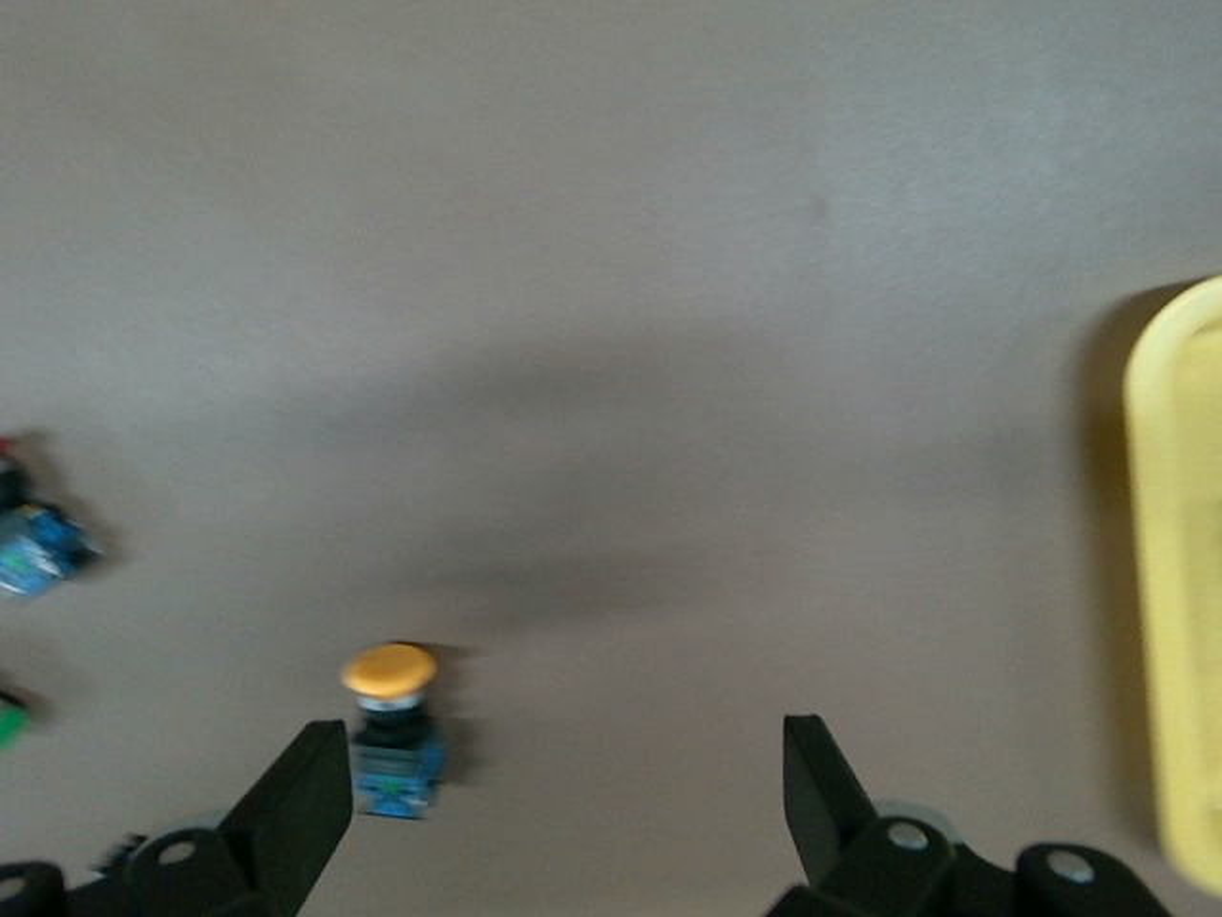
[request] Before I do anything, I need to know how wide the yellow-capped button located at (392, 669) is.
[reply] 43 mm.
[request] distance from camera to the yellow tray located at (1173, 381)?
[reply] 293 mm.
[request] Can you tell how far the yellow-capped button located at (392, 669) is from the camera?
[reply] 347 mm.
